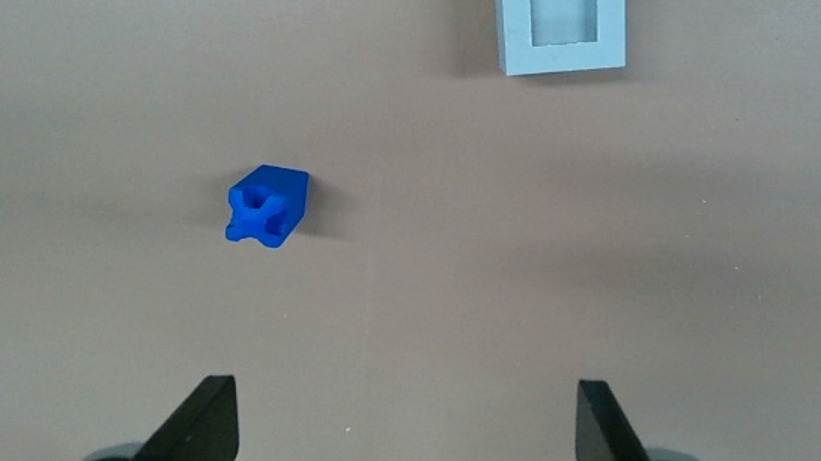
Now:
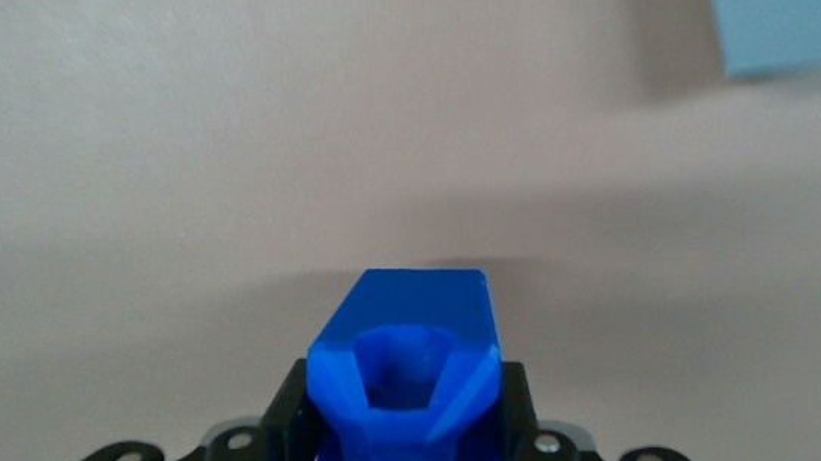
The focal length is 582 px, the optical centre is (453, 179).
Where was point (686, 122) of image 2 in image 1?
[473, 82]
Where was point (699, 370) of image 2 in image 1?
[467, 211]
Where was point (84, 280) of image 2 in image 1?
[163, 115]
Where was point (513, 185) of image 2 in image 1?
[380, 101]
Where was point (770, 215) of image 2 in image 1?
[513, 137]
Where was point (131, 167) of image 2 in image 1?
[191, 63]
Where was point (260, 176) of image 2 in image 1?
[254, 77]
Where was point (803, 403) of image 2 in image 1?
[520, 238]
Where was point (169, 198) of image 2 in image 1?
[208, 81]
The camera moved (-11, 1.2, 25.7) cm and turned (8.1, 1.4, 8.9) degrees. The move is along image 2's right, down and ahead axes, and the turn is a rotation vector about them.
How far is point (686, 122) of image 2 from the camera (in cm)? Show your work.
Match in image 1: (473, 82)
Lens distortion: small
With the camera's turn undone = (473, 82) rotated by (-8.1, -1.4, -8.9) degrees = (450, 164)
Disparity in x = 450 - 686 = -236 px
Pixels from centre = 450 - 453 = -3 px
Depth = (focal length · move right - pixels from centre · move ahead) / disparity = (582 · (-11) - (-3) · 25.7) / (-236) = (-6402 - (-77.1)) / (-236) = -6324.9 / (-236) = 26.8 cm
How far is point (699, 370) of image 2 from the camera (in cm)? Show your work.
Match in image 1: (467, 211)
Lens distortion: small
With the camera's turn undone = (467, 211) rotated by (-8.1, -1.4, -8.9) degrees = (464, 293)
Disparity in x = 464 - 699 = -235 px
Pixels from centre = 464 - 453 = 11 px
Depth = (focal length · move right - pixels from centre · move ahead) / disparity = (582 · (-11) - 11 · 25.7) / (-235) = (-6402 - 282.7) / (-235) = -6684.7 / (-235) = 28.4 cm
